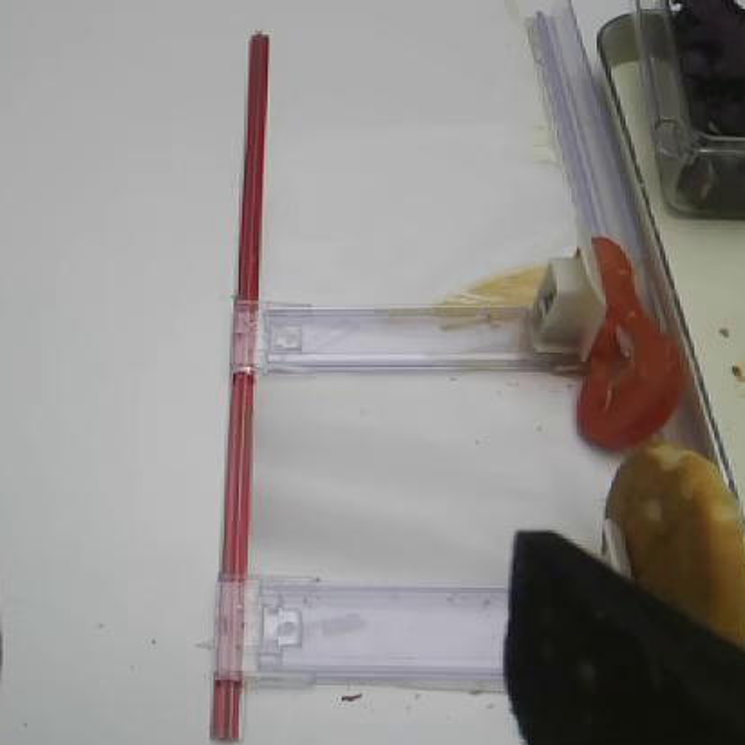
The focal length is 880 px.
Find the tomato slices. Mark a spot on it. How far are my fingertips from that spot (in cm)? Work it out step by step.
Where the fingertips would meet: at (253, 596), depth ≈ 12.1 cm
Tomato slices: at (624, 362), depth ≈ 36.9 cm
Forward = object depth − fingertip depth = 36.9 − 12.1 = 24.8 cm
Right of the fingertips ≈ 15.6 cm
Down from the fingertips ≈ -4.0 cm
Total distance = √(forward² + right² + down²) = √(24.8² + 15.6² + (-4.0)²) = 29.6 cm
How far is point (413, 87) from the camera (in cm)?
49.9
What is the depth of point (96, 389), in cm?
40.2
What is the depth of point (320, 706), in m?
0.320
